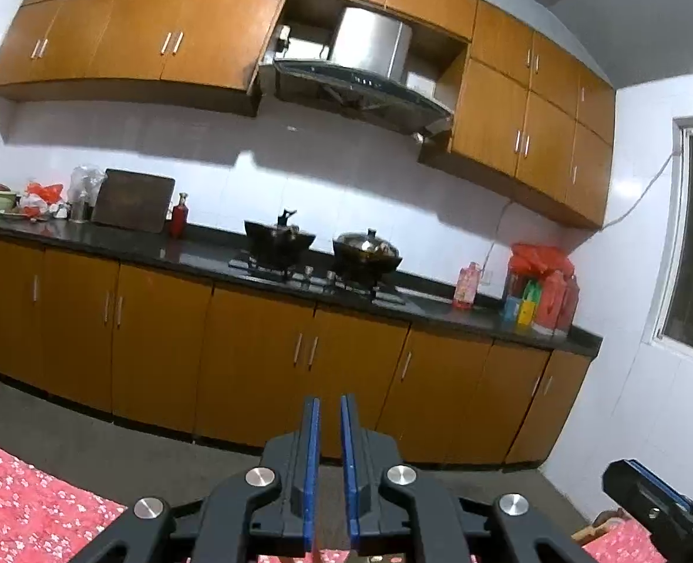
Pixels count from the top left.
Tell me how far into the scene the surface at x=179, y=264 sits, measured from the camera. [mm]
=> 1192
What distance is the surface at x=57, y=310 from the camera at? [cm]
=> 111.0
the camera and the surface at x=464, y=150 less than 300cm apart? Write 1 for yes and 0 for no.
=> 1
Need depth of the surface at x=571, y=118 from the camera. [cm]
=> 161.3
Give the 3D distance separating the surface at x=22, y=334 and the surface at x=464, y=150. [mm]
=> 2147
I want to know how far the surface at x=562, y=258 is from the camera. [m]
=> 1.912
